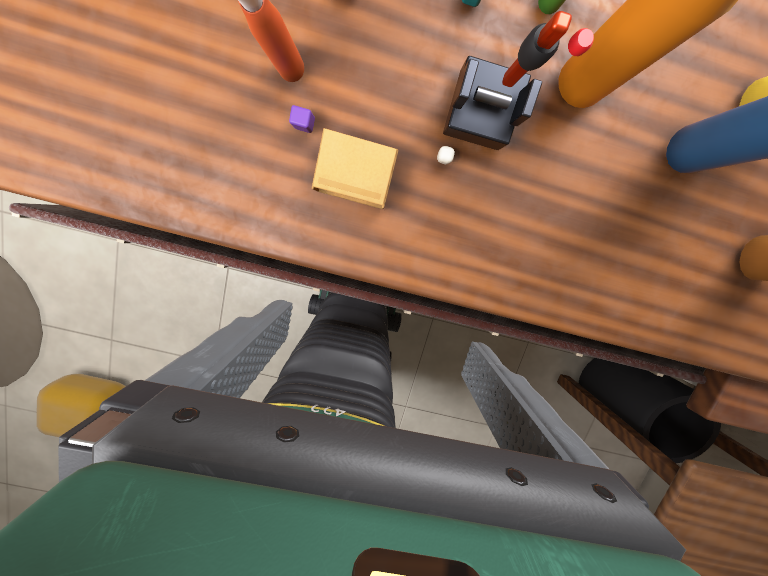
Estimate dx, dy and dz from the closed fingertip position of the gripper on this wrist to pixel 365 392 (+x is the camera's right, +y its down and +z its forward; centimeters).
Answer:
(-4.3, 22.5, 54.8)

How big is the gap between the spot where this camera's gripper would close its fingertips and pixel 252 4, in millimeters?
425

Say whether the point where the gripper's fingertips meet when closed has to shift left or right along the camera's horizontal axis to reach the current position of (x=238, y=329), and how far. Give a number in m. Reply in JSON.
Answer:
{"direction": "left", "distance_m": 0.059}

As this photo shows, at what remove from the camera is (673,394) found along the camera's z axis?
1263 millimetres

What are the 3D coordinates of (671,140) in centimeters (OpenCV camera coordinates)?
(52.9, -27.2, 54.7)

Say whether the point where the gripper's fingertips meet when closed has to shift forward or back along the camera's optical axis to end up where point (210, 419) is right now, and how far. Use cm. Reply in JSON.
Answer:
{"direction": "back", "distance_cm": 12.2}

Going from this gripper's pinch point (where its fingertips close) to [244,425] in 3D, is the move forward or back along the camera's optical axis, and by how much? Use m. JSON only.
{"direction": "back", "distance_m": 0.122}

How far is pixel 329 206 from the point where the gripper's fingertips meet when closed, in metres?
0.441

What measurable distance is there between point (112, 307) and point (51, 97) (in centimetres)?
141.1

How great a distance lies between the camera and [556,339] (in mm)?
717

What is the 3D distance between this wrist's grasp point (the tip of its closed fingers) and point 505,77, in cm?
42.2

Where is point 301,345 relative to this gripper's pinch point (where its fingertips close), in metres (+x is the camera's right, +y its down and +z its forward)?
(-0.215, 0.120, 0.600)

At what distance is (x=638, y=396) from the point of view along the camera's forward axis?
1.340m

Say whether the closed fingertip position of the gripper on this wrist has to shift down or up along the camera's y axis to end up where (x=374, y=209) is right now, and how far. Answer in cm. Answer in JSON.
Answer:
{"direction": "up", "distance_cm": 18.3}

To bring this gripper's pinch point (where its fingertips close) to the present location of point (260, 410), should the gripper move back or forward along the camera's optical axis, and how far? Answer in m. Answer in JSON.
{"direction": "back", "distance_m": 0.116}

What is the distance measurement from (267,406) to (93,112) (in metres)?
0.751

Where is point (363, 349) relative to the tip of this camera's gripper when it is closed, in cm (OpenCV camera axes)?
(-5.2, 13.1, 60.6)

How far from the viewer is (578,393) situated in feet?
4.974

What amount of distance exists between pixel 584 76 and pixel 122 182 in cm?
81.9

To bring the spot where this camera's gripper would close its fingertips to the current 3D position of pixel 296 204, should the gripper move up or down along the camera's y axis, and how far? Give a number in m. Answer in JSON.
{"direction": "up", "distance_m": 0.191}
